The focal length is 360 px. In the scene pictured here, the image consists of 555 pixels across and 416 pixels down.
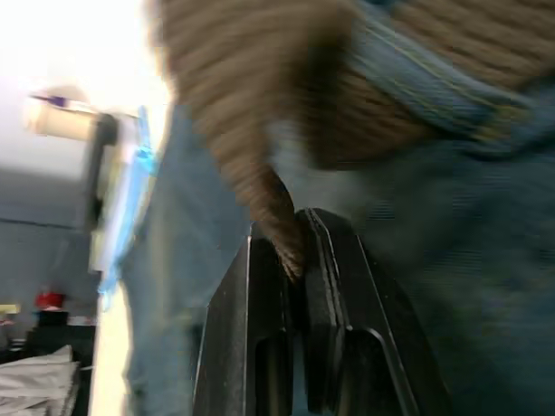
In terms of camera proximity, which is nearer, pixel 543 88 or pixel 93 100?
pixel 543 88

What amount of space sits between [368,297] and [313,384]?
19mm

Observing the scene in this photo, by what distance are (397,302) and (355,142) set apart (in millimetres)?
55

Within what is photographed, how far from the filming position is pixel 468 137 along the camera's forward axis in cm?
8.7

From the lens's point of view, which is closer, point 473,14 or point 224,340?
point 224,340

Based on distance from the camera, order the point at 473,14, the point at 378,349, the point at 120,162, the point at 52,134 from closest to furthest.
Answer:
the point at 378,349 < the point at 473,14 < the point at 120,162 < the point at 52,134

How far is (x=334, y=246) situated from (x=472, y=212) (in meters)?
0.040

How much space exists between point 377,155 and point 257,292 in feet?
0.202

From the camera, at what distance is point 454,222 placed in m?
0.088

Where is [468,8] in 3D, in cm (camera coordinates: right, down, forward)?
(4.4, -4.6, 8.0)

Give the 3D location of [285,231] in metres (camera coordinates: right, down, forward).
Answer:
(0.001, 0.004, 0.069)

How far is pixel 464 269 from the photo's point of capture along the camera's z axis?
86mm

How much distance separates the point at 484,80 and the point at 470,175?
0.073 feet

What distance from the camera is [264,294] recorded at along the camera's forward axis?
6.1 centimetres

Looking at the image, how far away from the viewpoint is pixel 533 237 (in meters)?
0.079

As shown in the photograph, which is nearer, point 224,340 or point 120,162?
point 224,340

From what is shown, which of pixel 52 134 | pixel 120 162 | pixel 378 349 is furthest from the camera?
pixel 52 134

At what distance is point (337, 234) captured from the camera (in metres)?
0.074

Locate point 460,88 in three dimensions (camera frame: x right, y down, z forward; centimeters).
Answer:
(4.3, -2.8, 8.3)

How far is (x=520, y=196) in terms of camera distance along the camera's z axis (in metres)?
0.081

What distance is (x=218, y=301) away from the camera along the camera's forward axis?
0.065m

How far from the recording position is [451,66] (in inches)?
3.28
